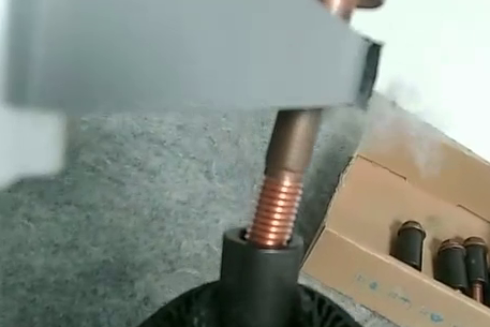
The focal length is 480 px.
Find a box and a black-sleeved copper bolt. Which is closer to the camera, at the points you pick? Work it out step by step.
Box: at (448, 190), depth ≈ 41.5 cm
Black-sleeved copper bolt: at (411, 236), depth ≈ 36.1 cm
Compare the depths: 36.1 < 41.5
Closer to the camera: black-sleeved copper bolt
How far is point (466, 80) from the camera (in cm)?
46.8
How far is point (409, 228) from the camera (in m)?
0.367
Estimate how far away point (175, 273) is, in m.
0.300
